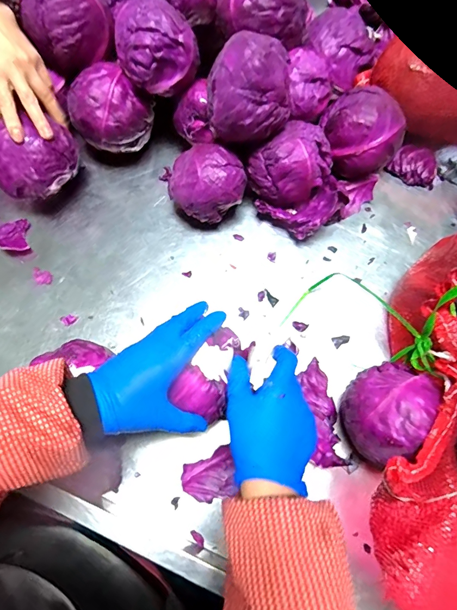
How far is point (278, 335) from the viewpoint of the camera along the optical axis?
486 millimetres

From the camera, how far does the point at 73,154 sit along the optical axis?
517mm

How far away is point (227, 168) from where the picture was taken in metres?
0.471

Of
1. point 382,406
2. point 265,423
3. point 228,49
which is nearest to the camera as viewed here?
point 265,423

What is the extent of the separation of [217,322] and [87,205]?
311 mm

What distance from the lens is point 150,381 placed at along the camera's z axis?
0.349 metres

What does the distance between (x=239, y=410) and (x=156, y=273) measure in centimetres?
25.6

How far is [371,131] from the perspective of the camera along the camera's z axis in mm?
468

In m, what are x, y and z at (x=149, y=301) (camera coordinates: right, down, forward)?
(-0.107, -0.005, 0.513)

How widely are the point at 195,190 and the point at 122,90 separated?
16.9cm

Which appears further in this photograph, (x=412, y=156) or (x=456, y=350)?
(x=412, y=156)

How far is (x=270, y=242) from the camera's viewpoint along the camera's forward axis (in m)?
0.536

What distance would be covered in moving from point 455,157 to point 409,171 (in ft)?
0.212

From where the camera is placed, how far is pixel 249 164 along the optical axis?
19.19 inches

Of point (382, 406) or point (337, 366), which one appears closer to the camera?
point (382, 406)

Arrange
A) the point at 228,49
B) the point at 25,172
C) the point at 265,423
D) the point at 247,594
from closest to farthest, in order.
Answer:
the point at 247,594
the point at 265,423
the point at 228,49
the point at 25,172

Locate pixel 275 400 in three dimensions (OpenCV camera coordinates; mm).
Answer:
(42, 86, 340)

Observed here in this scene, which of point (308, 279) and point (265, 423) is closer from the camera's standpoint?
point (265, 423)

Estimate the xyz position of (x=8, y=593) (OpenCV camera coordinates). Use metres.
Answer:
(-0.126, 0.166, 0.216)

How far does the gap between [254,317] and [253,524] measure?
0.871ft

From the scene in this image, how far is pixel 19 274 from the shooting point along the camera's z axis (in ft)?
1.779

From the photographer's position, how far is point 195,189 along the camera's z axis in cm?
47.5

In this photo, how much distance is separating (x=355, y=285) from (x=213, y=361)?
23.9 centimetres
